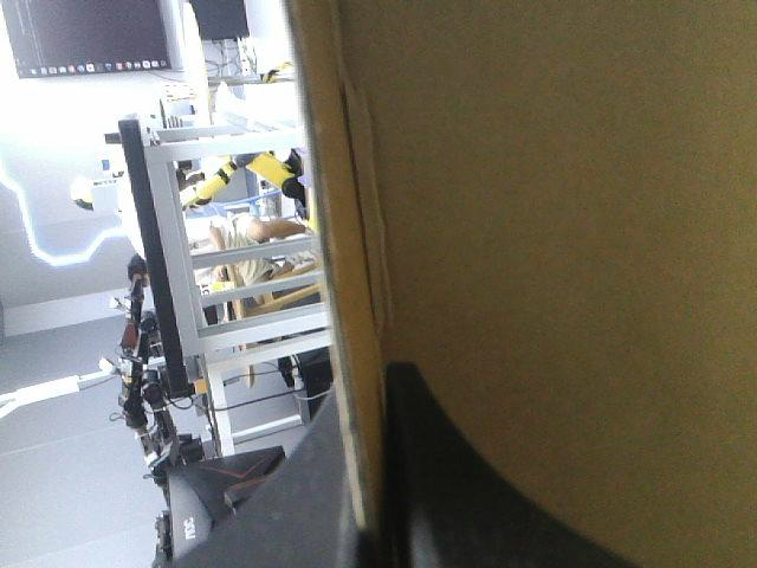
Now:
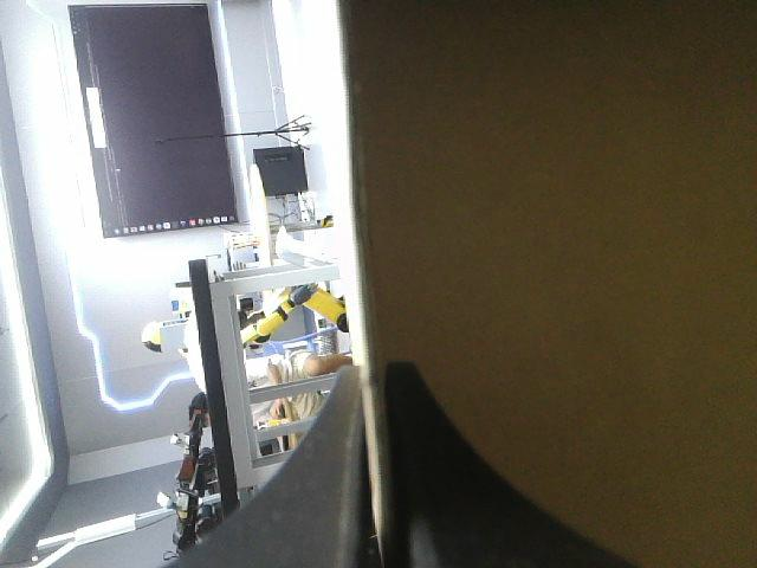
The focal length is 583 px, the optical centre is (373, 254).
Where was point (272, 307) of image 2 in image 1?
[213, 168]
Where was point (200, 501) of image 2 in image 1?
[145, 367]
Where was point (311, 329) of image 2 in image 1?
[254, 191]
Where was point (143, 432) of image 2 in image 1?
[80, 287]
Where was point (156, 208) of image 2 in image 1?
[77, 47]
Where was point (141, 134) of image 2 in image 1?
out of view
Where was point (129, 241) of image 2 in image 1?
[48, 84]
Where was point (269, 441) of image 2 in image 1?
[213, 306]
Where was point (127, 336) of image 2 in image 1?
[54, 188]
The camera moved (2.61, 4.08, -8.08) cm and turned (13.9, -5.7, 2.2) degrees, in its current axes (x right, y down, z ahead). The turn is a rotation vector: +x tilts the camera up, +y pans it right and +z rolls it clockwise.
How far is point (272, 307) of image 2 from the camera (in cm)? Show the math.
Same point in image 1: (213, 168)
Lens distortion: small
Corrected for the turn = (213, 168) rotated by (-13.9, 5.7, -2.2) degrees = (274, 316)
Disparity in y = 316 - 307 = 9 px, too small to triangulate
Depth by eye ≈ 318.4 cm
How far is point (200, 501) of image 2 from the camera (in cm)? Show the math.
Same point in image 1: (145, 367)
Lens distortion: small
Corrected for the turn = (145, 367) rotated by (-13.9, 5.7, -2.2) degrees = (202, 526)
Disparity in y = 526 - 501 = 25 px
Pixels from centre = 526 - 254 = 272 px
Depth = (focal length · move down - pixels from centre · move ahead) / disparity = (583 · 4.08 - 272 · (-8.08)) / 25 = (2378.64 - (-2197.76)) / 25 = 4576.4 / 25 = 183.1 cm
